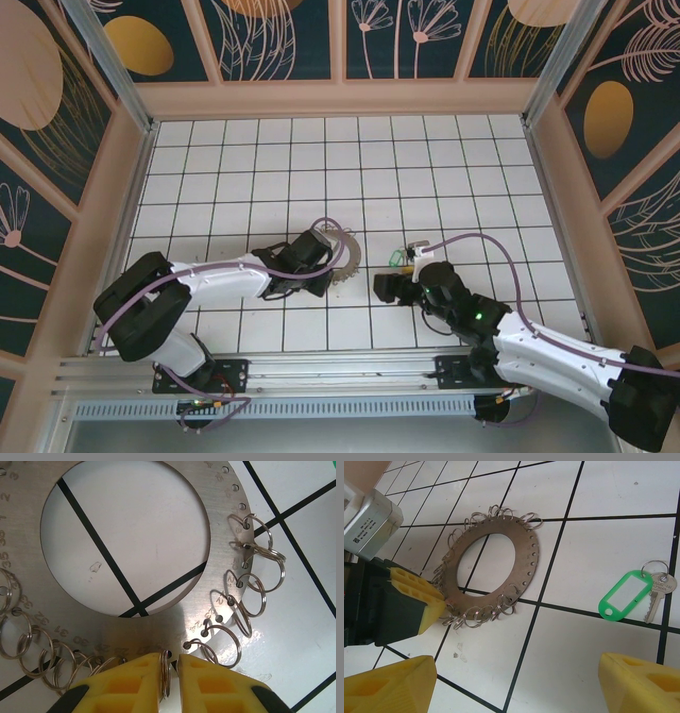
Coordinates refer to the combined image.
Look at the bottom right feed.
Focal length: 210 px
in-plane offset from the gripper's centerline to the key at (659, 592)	Right by 10.9 centimeters and up by 0.1 centimeters
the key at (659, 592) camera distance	15.5 centimeters
